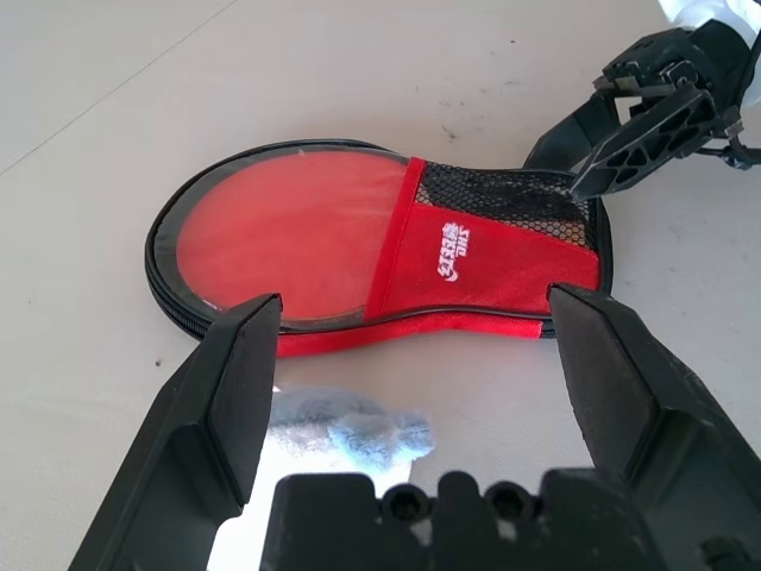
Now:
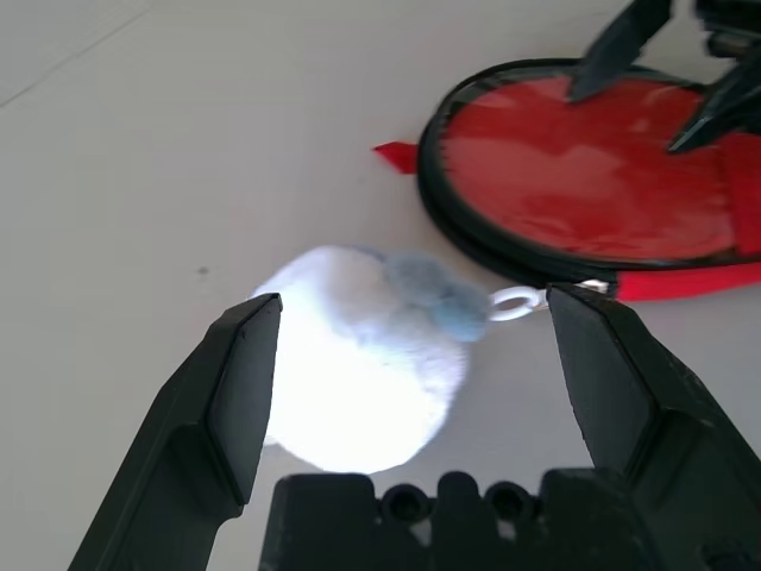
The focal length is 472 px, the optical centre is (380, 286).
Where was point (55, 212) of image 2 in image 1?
[7, 308]
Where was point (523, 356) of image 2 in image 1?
[461, 400]
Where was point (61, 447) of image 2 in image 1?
[23, 547]
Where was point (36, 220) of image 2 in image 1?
out of view
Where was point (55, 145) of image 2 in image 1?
[4, 241]
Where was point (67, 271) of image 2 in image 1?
[22, 366]
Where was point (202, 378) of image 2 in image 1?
on the gripper
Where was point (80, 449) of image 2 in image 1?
[43, 545]
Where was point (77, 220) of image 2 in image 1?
[31, 314]
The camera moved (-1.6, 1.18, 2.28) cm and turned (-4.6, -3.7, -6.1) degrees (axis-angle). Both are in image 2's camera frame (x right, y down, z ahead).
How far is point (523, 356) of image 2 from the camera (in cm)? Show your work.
Match in image 1: (461, 400)
Lens distortion: small
Without the rotation = (461, 400) rotated by (4.6, 3.7, 6.1) degrees = (481, 371)
Shift in x = 481 - 523 = -42 px
Pixels from centre = 481 - 380 = 101 px
Depth = (focal length × move right - pixels from centre × move ahead) / shift = (472 × (-1.6) - 101 × 2.28) / (-42) = (-755.2 - 230.28) / (-42) = -985.48 / (-42) = 23.5 cm
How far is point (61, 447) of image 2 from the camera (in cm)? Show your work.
Match in image 1: (23, 547)
Lens distortion: small
Without the rotation = (23, 547) rotated by (4.6, 3.7, 6.1) degrees = (59, 455)
Shift in y = 455 - 447 = 8 px, too small to triangulate
Depth by eye ≈ 20.9 cm
